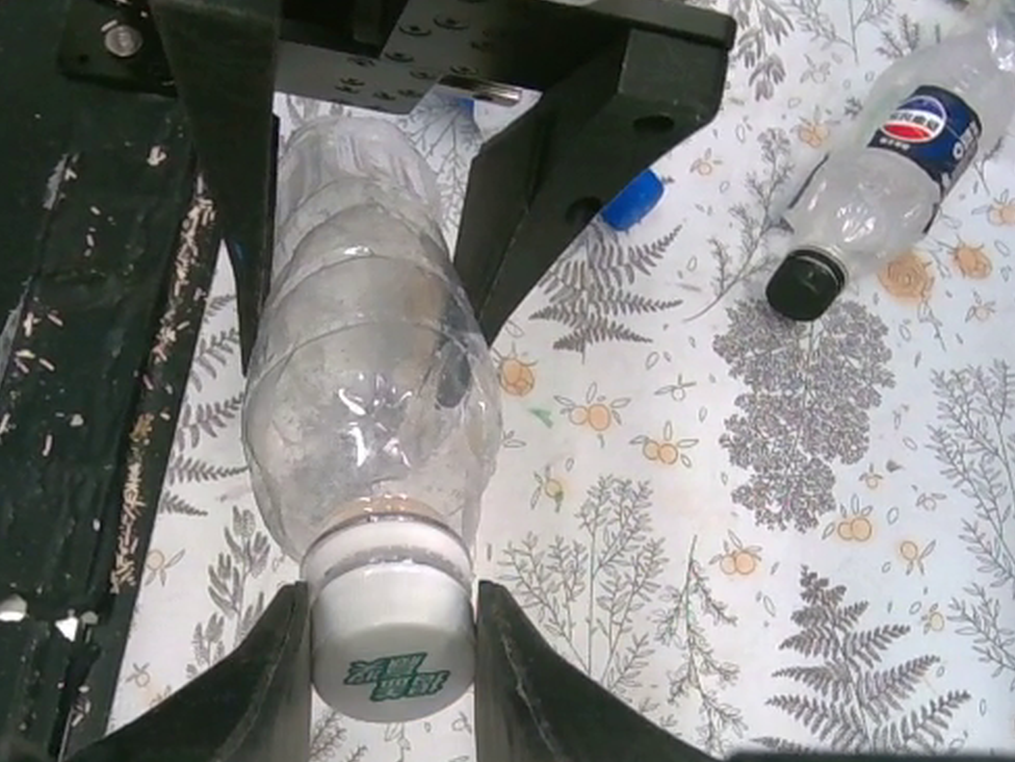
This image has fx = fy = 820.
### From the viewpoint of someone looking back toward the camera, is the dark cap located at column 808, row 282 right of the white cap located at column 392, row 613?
No

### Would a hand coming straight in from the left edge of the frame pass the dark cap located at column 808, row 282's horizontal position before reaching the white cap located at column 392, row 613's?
No

